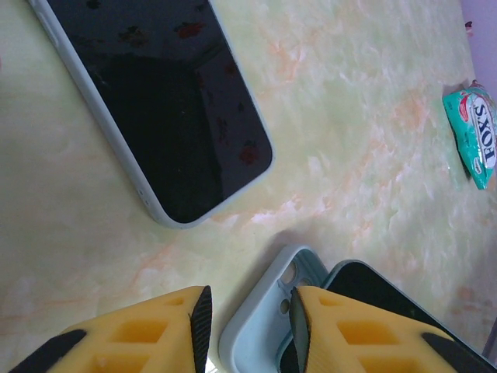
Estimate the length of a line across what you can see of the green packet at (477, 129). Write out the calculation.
Actual size ≈ 12.2 cm
Edge pixels: (464, 89), (491, 173)
Apparent size = √((491 − 464)² + (173 − 89)²) = 88 px
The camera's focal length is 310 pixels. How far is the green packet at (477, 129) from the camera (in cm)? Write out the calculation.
Distance = focal length × actual size / apparent size = 310 × 12.2 / 88 = 43.0 cm
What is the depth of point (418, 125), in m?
0.329
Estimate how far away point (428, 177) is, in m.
0.329
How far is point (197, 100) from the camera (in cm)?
13.5
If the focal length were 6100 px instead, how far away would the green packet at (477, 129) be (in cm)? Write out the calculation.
Distance = focal length × actual size / apparent size = 6100 × 12.2 / 88 = 845.7 cm
